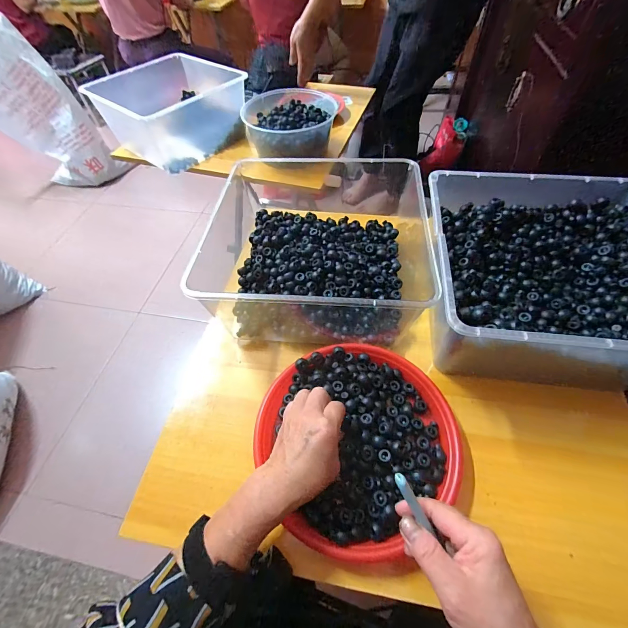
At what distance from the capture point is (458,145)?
4.401ft

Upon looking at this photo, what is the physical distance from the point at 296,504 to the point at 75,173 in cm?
218.4

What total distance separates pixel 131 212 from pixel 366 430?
164.0cm

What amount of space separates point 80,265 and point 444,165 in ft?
5.548

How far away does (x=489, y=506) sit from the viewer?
0.351 metres

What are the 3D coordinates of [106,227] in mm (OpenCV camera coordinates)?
(-1002, -417, 1505)

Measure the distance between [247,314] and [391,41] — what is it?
1116 millimetres

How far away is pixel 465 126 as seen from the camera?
144.3cm

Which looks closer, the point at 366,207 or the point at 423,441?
the point at 423,441

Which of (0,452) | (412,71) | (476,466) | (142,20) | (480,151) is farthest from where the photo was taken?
(142,20)

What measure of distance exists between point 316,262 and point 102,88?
0.875 meters

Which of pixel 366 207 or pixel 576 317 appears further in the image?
pixel 366 207

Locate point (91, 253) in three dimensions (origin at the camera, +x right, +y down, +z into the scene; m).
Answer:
(-1.028, -0.280, 1.444)

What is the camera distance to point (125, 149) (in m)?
0.866

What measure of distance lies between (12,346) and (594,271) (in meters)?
1.727

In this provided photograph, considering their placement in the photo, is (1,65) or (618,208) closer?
(618,208)

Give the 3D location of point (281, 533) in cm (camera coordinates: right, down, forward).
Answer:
(-3.5, 23.5, 33.4)

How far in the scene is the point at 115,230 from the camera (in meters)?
1.505

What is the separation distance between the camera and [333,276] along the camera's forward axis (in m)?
0.479

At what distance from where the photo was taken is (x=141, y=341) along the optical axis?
3.664 ft

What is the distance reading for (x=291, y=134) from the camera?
2.326 ft

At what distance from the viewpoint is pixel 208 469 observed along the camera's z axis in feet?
1.297

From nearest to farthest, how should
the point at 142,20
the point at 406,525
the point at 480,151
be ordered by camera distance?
the point at 406,525 < the point at 480,151 < the point at 142,20
